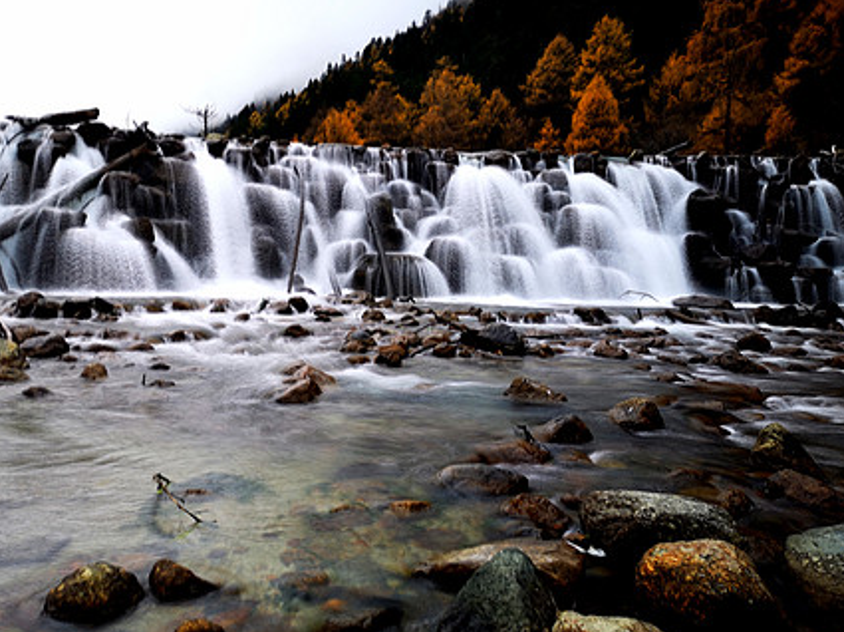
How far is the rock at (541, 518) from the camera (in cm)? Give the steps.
Endpoints: (512, 497), (568, 530)
True size ≈ 29.3 cm
Size in pixels = √((568 - 512)² + (530 - 497)²) = 65 px
Focal length ≈ 520 px
Depth = focal length · true size / size in pixels = 520 · 29.3 / 65 = 234.4 cm
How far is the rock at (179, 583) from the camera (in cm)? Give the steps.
Endpoints: (156, 561), (214, 592)
True size ≈ 21.2 cm
Size in pixels = √((214 - 156)² + (592 - 561)²) = 66 px
Depth = focal length · true size / size in pixels = 520 · 21.2 / 66 = 167.0 cm
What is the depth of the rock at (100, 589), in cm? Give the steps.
Endpoints: (54, 620), (132, 571)
True size ≈ 27.9 cm
Size in pixels = √((132 - 54)² + (620 - 571)²) = 92 px
Depth = focal length · true size / size in pixels = 520 · 27.9 / 92 = 157.7 cm
